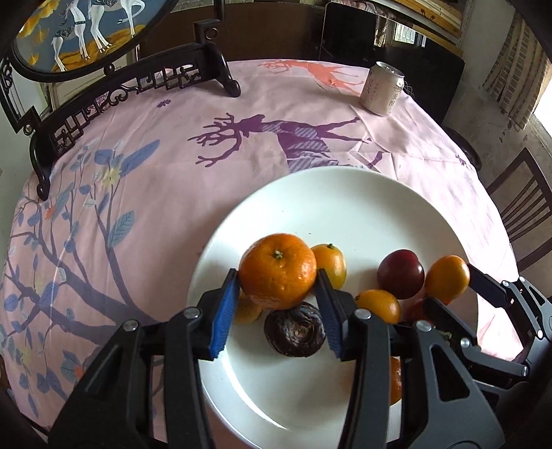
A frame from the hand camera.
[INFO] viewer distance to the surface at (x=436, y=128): 31.0 cm
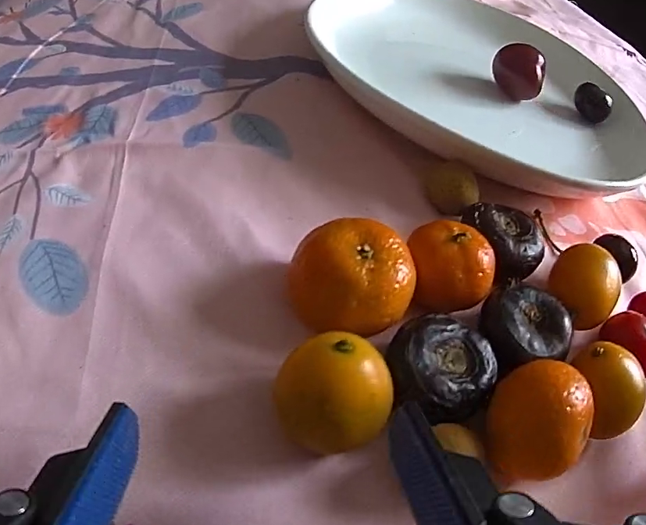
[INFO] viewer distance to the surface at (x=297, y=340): 17.1 cm
